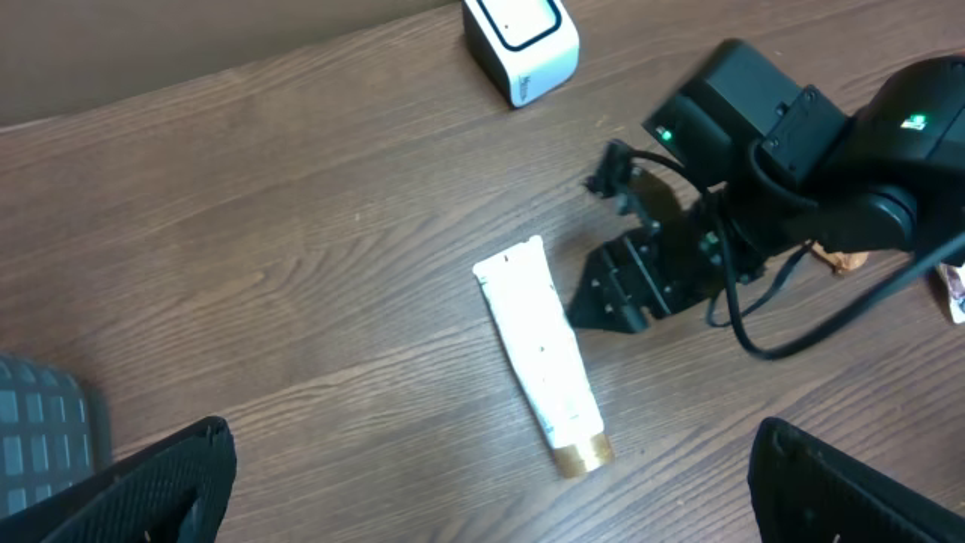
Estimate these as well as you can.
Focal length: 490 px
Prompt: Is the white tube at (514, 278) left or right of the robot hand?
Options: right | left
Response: right

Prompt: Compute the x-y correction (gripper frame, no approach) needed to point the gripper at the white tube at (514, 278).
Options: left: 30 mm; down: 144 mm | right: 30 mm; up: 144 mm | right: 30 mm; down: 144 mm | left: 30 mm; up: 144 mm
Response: right: 30 mm; down: 144 mm

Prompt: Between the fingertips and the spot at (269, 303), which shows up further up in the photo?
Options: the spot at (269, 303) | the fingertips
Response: the spot at (269, 303)

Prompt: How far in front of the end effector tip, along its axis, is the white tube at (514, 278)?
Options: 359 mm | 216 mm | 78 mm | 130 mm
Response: 359 mm

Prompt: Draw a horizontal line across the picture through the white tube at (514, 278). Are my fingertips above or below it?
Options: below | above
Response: below

